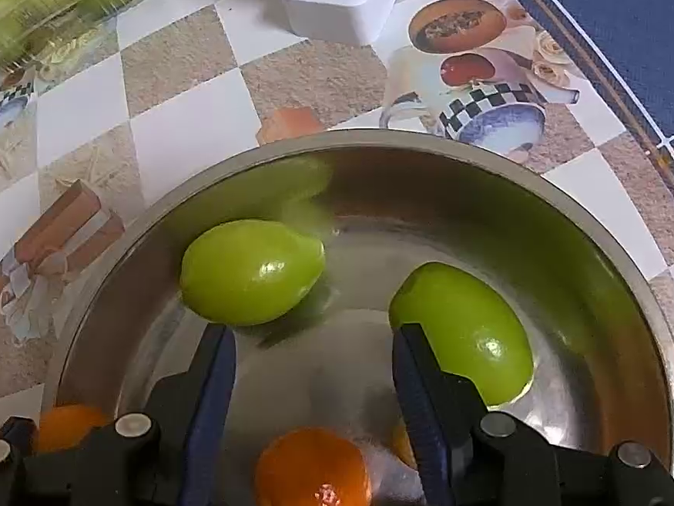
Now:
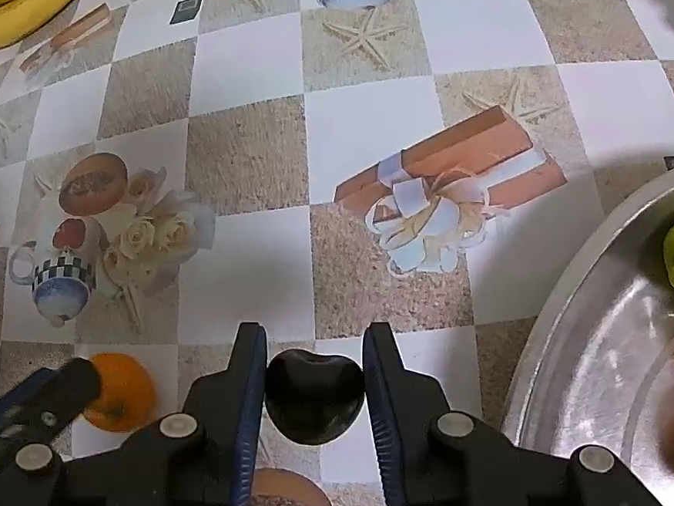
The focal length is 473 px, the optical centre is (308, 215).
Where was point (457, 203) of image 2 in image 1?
[46, 277]
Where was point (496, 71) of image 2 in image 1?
[81, 148]
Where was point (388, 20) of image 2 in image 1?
[18, 132]
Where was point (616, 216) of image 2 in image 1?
[106, 262]
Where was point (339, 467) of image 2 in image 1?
hidden
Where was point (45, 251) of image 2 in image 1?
out of view
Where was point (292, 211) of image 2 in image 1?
out of view
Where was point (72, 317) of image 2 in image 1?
out of view
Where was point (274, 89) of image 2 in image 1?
out of view
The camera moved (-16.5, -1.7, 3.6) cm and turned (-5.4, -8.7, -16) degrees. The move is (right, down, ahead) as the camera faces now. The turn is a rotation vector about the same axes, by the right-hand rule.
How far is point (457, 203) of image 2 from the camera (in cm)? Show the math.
Match in image 1: (46, 277)
Lens distortion: too large to triangulate
Depth ≈ 19.7 cm
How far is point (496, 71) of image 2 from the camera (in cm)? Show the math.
Match in image 1: (81, 148)
Lens distortion: too large to triangulate
Depth ≈ 21.4 cm
